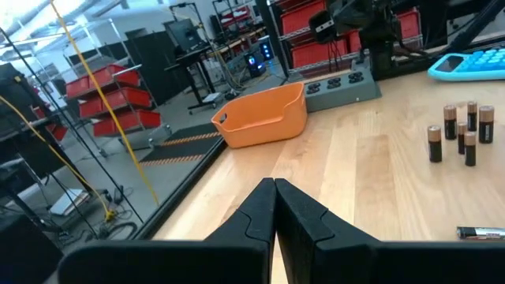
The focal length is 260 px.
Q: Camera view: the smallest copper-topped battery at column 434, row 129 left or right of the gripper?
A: right
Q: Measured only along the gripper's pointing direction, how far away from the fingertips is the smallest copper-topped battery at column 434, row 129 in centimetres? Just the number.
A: 20.3
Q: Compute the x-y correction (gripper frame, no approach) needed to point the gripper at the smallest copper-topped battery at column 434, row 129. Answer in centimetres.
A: 21.0 to the right, 3.4 down
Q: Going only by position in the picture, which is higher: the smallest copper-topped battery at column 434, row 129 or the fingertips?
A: the smallest copper-topped battery at column 434, row 129
